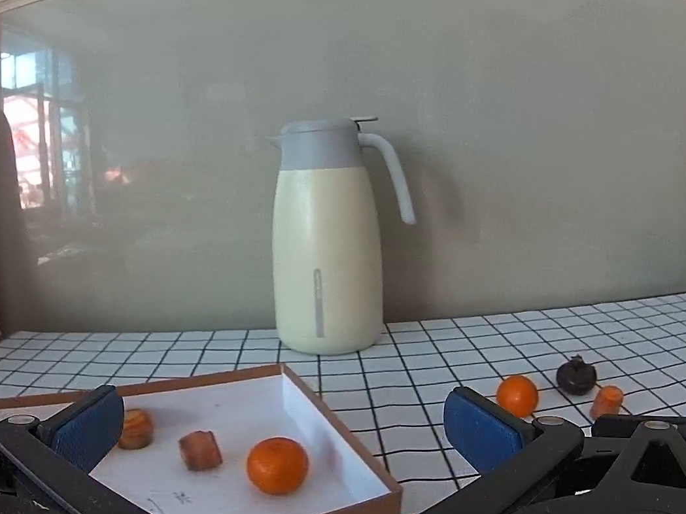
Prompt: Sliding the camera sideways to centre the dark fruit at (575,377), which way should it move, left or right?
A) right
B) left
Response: A

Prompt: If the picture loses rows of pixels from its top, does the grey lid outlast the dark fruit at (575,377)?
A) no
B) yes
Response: A

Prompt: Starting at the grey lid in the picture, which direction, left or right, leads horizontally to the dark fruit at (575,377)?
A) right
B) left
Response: A

